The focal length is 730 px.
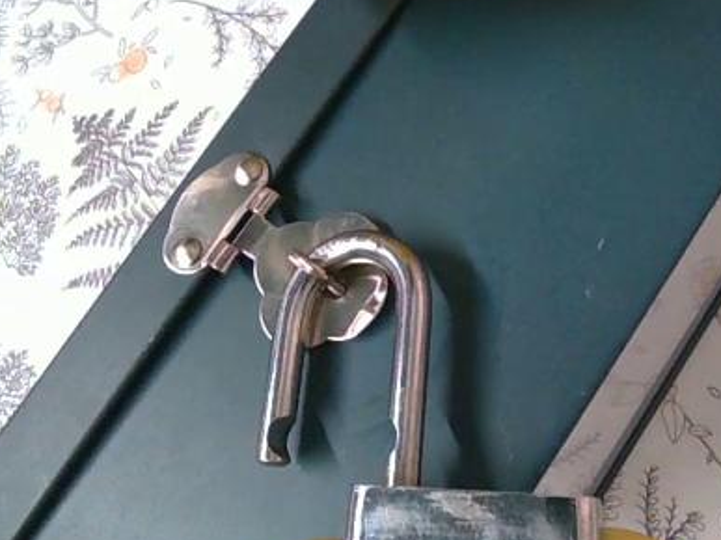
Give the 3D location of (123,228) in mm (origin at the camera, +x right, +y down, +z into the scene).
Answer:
(-94, -17, 306)

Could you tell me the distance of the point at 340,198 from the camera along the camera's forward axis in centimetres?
11.6

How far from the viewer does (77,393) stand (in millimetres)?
126

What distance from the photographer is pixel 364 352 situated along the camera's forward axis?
0.107m

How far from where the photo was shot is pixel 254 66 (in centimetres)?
31.1

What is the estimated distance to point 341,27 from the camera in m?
0.127

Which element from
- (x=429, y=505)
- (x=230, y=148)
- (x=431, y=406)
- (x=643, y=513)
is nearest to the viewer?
(x=429, y=505)

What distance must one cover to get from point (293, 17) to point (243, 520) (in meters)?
0.250

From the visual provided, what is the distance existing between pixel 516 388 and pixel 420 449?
0.64 inches

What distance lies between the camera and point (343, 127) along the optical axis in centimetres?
12.1

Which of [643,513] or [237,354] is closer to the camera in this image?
[237,354]

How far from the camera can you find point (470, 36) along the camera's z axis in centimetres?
11.8

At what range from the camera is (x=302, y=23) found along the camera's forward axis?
0.131 meters

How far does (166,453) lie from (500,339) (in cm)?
5.5

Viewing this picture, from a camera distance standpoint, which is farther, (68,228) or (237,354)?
(68,228)

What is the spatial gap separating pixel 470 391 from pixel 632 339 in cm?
2.4

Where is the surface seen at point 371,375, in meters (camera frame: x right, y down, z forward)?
(0.002, 0.015, 0.106)
